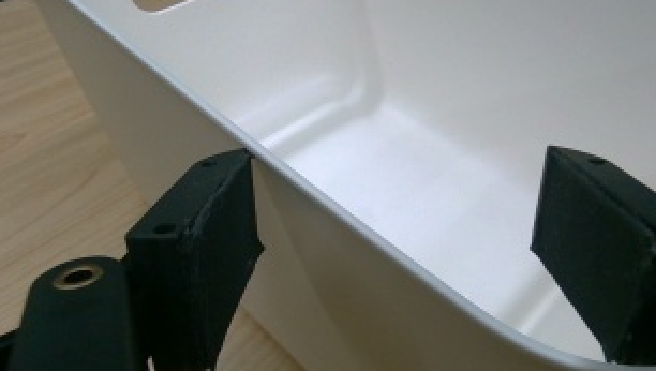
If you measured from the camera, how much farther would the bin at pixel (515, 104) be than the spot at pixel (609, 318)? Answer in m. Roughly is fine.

Around 0.20 m.

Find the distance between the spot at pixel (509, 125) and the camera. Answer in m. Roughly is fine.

Around 0.28 m.

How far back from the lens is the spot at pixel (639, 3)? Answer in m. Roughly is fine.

Around 0.21 m.

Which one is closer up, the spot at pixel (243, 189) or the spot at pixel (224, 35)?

The spot at pixel (243, 189).

